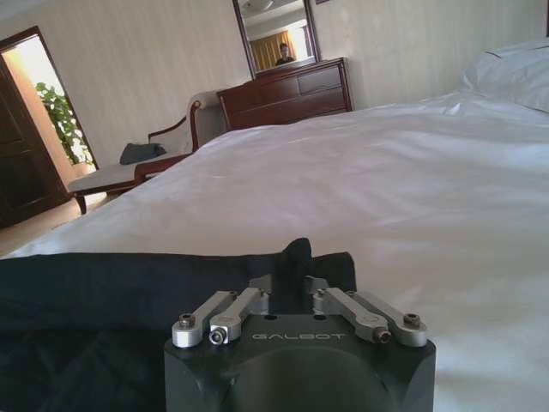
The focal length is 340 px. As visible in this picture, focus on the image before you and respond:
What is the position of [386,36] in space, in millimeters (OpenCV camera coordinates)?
(1020, -1523, 2940)

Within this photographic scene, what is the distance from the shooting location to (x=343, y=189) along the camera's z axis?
1.773 ft

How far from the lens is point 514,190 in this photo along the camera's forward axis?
39.6cm

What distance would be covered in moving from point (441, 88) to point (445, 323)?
3.289 metres

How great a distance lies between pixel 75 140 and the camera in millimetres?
4762

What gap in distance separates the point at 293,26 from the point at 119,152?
8.180 feet

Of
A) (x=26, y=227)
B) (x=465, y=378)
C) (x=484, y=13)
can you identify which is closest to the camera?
(x=465, y=378)

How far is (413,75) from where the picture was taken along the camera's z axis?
3.002 meters

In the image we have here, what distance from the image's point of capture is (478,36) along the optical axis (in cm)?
277.3

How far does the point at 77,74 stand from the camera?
3.827m

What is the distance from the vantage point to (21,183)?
4.114 metres

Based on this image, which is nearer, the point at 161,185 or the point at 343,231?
the point at 343,231

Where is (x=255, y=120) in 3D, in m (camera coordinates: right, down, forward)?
(-0.141, -0.803, 3.053)

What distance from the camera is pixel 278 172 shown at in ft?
2.356

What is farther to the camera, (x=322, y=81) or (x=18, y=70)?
(x=18, y=70)

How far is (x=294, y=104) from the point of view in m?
2.912

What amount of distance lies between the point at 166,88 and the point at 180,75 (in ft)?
0.738

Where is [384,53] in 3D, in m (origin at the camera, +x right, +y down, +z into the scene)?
(1.023, -1.395, 2.996)

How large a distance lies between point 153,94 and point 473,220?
152.69 inches

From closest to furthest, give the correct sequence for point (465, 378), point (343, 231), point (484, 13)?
1. point (465, 378)
2. point (343, 231)
3. point (484, 13)

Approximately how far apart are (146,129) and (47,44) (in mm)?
1449

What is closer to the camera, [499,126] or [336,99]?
[499,126]

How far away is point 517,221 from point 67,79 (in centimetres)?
466.7
